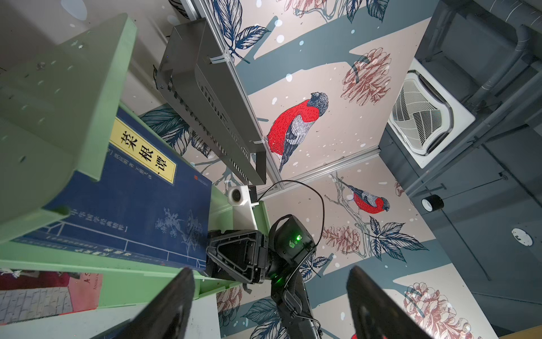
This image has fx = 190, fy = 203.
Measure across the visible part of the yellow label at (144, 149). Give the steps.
Physical size ≈ 2.5 cm
Edge pixels: (136, 160), (149, 143)
Size in pixels = √((149 − 136)² + (160 − 143)²) = 21 px
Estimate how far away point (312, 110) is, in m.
0.644
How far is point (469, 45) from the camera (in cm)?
170.2
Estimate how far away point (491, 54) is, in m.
1.575
